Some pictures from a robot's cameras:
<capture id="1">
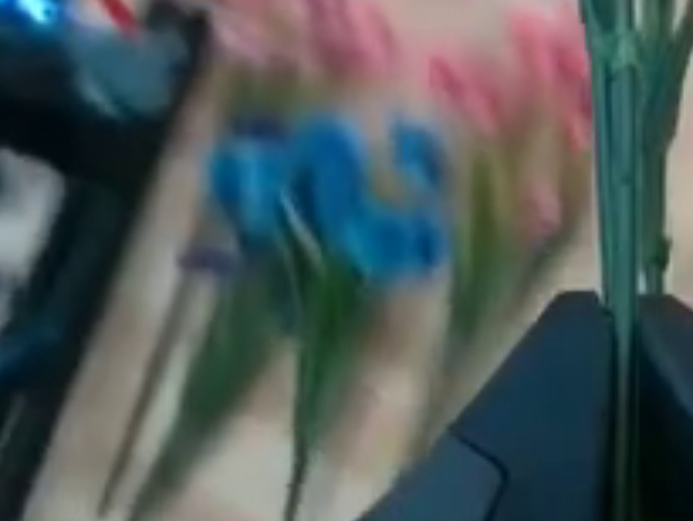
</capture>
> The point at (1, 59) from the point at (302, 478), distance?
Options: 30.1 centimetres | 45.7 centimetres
30.1 centimetres
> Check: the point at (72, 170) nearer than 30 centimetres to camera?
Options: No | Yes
No
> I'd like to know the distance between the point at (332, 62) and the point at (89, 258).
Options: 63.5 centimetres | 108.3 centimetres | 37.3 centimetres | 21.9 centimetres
21.9 centimetres
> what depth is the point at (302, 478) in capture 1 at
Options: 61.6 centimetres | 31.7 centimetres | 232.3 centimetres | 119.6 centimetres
61.6 centimetres
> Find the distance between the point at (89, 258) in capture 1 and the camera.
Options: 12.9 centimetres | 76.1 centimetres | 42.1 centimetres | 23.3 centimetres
76.1 centimetres
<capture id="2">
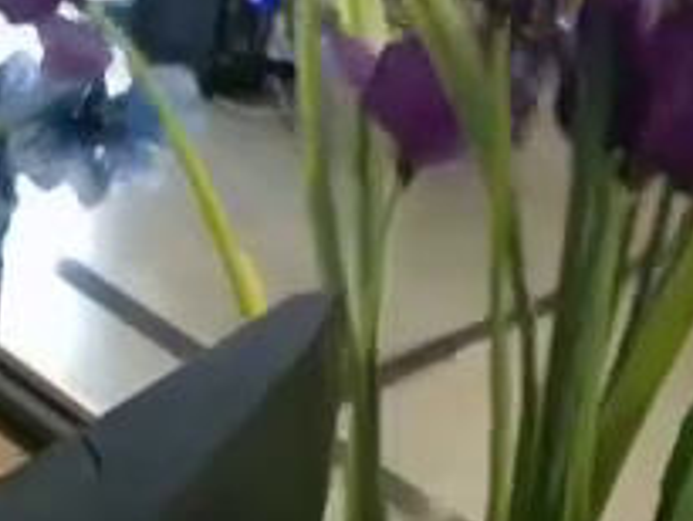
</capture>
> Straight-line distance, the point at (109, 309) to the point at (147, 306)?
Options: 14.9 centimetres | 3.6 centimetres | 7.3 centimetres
7.3 centimetres
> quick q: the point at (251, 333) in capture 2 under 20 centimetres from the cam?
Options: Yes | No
Yes
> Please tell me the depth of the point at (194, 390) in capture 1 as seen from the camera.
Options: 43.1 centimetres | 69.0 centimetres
69.0 centimetres
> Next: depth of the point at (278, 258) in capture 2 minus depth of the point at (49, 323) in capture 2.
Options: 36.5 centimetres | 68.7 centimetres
36.5 centimetres
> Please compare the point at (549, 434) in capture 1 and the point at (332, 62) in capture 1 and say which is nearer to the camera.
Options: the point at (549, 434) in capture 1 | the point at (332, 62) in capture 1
the point at (549, 434) in capture 1
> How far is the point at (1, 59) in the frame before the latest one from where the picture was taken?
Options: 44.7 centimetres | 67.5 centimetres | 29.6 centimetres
67.5 centimetres
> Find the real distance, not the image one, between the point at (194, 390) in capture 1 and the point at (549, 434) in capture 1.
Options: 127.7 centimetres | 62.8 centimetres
62.8 centimetres
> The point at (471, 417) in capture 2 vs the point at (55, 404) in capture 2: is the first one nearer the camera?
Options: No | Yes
No
